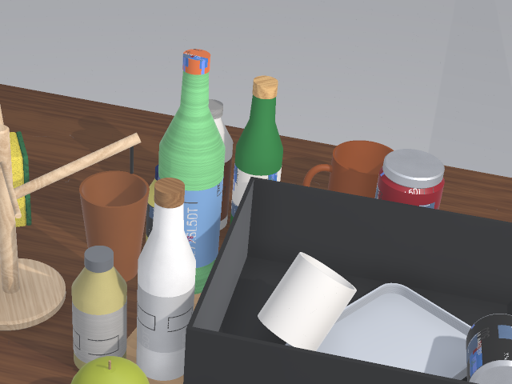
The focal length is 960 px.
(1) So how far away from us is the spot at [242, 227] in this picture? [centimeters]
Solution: 115.4 cm
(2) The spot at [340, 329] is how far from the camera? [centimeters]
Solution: 113.1 cm
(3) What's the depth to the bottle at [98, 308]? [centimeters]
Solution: 99.4 cm
